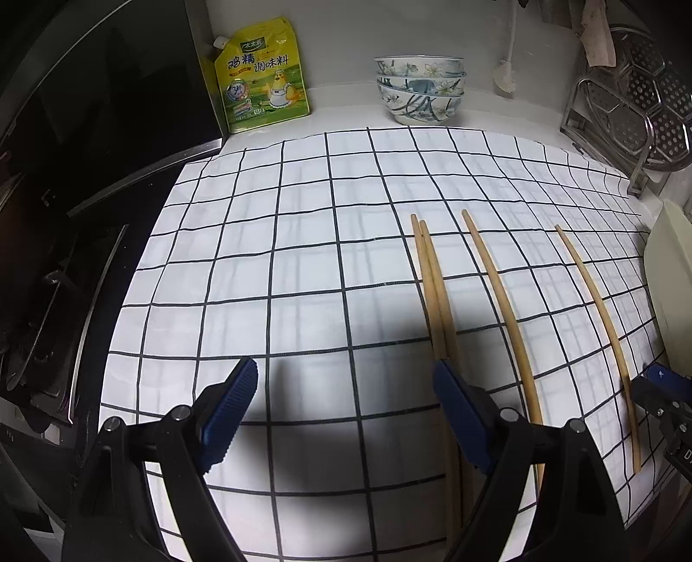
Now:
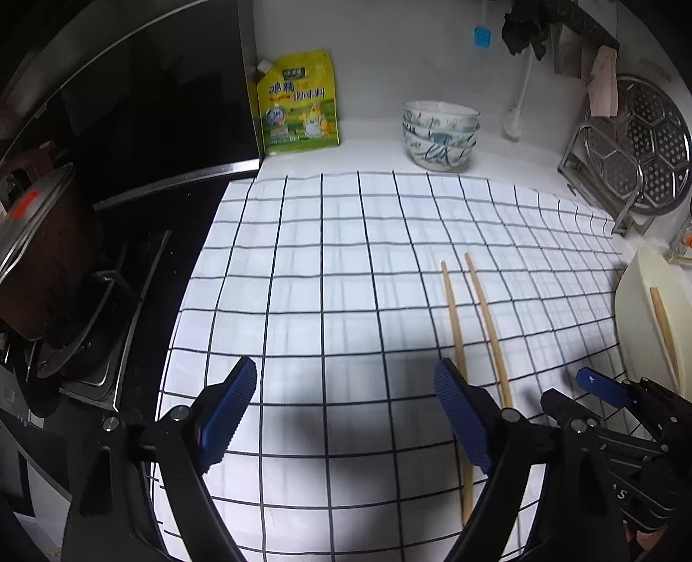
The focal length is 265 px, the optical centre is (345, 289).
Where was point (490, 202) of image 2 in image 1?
[488, 155]
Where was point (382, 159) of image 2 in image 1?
[358, 120]
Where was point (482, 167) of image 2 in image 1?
[475, 122]
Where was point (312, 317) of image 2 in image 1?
[257, 305]
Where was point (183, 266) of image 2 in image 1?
[131, 259]
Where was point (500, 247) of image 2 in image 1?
[506, 204]
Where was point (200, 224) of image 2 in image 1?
[152, 211]
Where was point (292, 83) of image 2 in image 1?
[252, 55]
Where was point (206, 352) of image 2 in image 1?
[139, 356]
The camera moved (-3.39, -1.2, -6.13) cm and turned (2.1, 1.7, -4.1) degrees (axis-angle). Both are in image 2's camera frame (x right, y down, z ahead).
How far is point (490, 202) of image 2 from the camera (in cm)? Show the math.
Match in image 1: (488, 155)
Lens distortion: too large to triangulate
Estimated depth ≈ 31.7 cm
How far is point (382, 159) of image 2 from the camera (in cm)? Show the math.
Match in image 1: (358, 120)
Lens distortion: too large to triangulate
Estimated depth ≈ 38.4 cm
